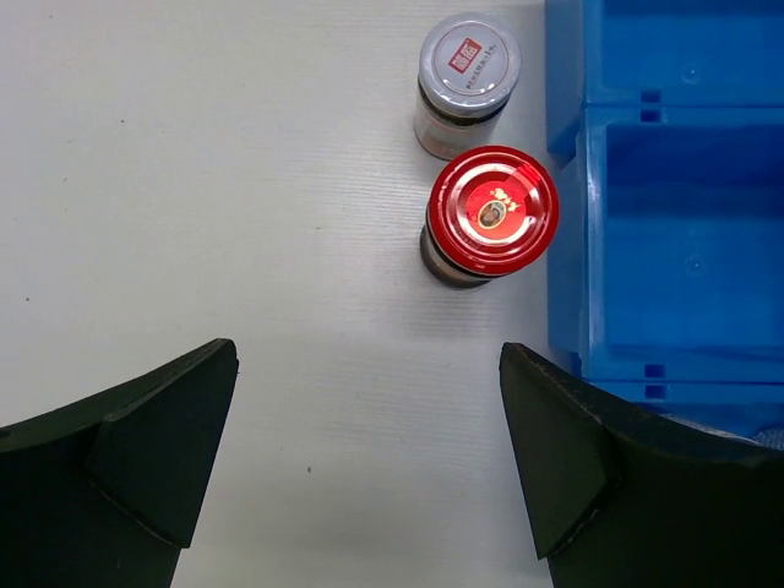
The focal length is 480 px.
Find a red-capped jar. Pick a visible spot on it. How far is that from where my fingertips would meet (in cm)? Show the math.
Where the fingertips would meet: at (365, 352), depth ≈ 14.9 cm
Red-capped jar: at (491, 219), depth ≈ 24.1 cm
Forward = object depth - fingertip depth = 24.1 - 14.9 = 9.2 cm
Right of the fingertips ≈ 6.0 cm
Down from the fingertips ≈ -5.6 cm
Distance = sqrt(forward^2 + right^2 + down^2) = sqrt(9.2^2 + 6.0^2 + (-5.6)^2) = 12.3 cm
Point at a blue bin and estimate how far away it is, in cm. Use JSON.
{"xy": [665, 257], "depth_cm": 36.7}
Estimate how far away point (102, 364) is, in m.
0.38
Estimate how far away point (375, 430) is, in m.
0.37
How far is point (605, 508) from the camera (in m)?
0.08
